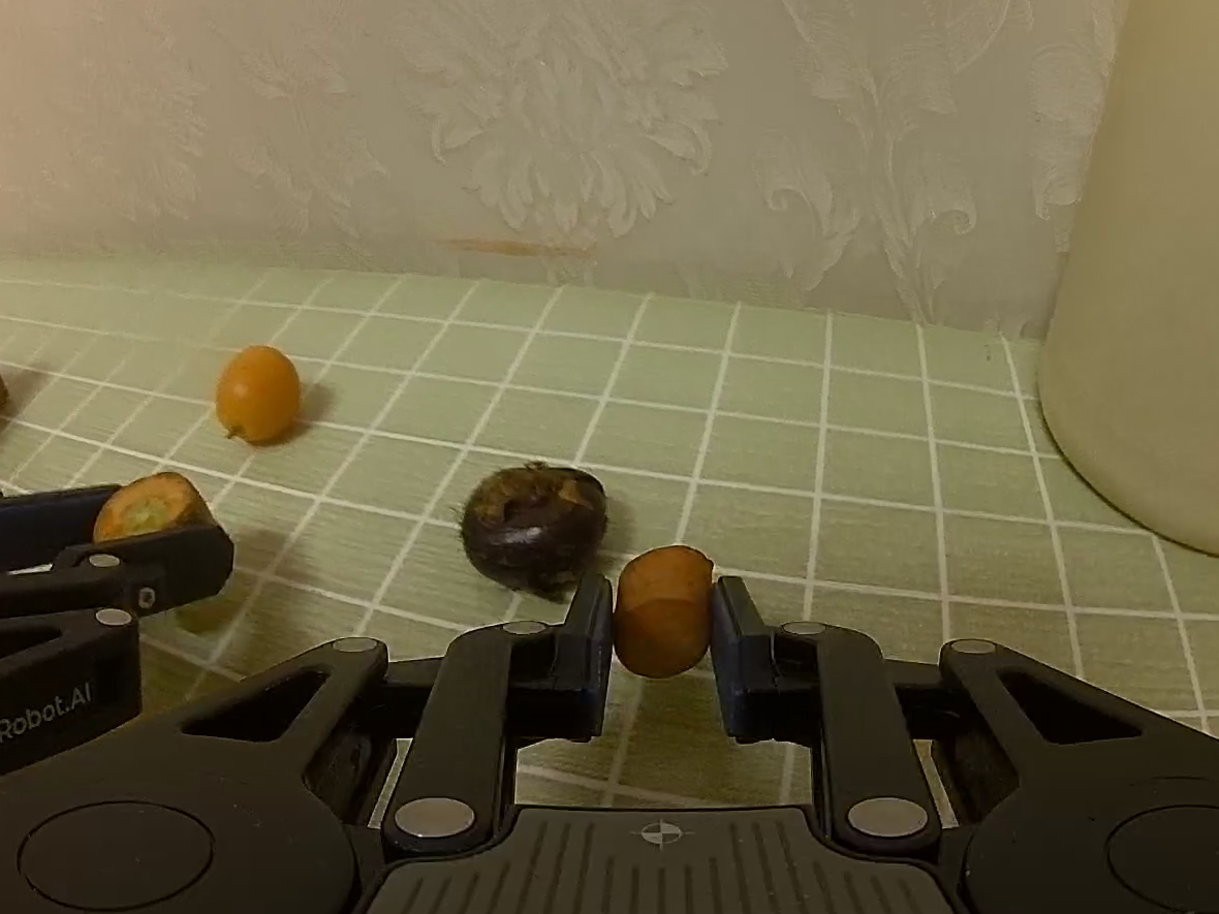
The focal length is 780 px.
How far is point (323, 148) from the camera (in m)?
0.34
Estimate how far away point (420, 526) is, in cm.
22.0
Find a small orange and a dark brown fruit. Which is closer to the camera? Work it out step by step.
Small orange: at (257, 391), depth: about 23.6 cm
Dark brown fruit: at (533, 523), depth: about 19.3 cm
Depths: 19.3 < 23.6
Answer: dark brown fruit
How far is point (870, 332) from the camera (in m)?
0.30
